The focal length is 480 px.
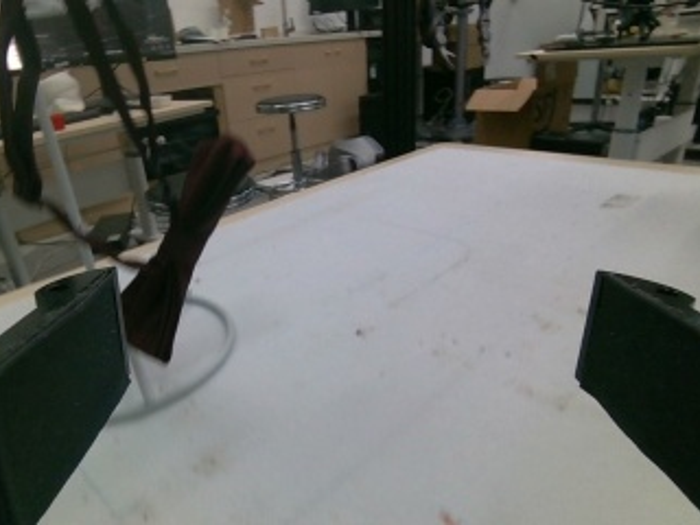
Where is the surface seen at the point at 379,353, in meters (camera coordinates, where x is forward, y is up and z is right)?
(0.288, -0.054, 0.017)

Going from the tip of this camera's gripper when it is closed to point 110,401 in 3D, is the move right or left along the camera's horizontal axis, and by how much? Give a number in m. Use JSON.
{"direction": "left", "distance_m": 0.042}

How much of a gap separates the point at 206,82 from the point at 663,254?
2836mm

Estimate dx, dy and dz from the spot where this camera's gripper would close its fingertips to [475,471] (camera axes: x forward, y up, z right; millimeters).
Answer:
(96, -82, 55)

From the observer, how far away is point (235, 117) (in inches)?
117.51

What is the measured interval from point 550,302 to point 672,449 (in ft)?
0.891

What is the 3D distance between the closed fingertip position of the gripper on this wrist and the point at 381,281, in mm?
258

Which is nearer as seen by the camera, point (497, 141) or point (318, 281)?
point (318, 281)

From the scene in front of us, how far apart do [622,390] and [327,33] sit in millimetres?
3679

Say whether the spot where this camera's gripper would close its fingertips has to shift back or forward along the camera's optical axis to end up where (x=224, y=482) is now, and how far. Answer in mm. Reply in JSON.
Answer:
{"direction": "forward", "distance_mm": 91}

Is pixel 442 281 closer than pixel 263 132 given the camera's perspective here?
Yes

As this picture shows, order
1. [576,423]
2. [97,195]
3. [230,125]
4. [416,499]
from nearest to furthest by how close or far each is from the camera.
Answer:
[416,499]
[576,423]
[97,195]
[230,125]

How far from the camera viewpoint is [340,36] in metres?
3.449

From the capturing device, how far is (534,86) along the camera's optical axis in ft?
7.702

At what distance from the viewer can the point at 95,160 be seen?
1806 mm

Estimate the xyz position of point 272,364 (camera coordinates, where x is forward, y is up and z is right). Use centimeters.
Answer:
(28.2, -6.1, -4.7)

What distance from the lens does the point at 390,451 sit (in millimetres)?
220

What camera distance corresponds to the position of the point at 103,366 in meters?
0.082

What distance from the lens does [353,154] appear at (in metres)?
2.564

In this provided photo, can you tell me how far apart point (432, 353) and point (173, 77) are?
9.124 feet

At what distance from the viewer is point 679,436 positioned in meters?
0.075

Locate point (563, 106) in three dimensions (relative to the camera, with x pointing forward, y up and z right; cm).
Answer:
(247.1, 78.1, 105.6)

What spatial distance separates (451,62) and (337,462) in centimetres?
391.8

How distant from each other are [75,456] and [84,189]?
1.999m

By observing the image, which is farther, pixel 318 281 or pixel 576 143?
pixel 576 143

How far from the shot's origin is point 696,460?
0.072 meters

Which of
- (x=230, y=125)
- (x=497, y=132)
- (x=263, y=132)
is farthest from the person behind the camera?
(x=263, y=132)
